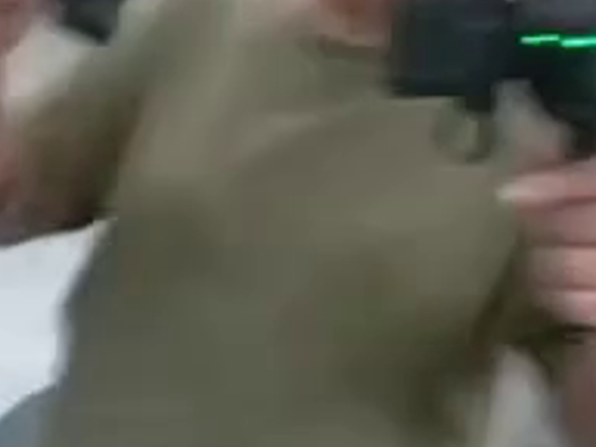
Is the olive shirt seen at (259, 389) less than 150 cm out from the lens?
a: Yes
b: No
a
the depth at point (240, 237)?
a: 106.2 cm
b: 60.5 cm
b
the camera and point (135, 377) more than 100 cm apart?
a: No
b: Yes
a
I want to know how far point (305, 271) is from the camera.
a: 249.6 cm
b: 59.9 cm
c: 122.3 cm
b
How far back from the lens is point (296, 352)?
a: 17.7 cm
b: 32.9 cm
c: 60.9 cm
d: 9.6 cm
c
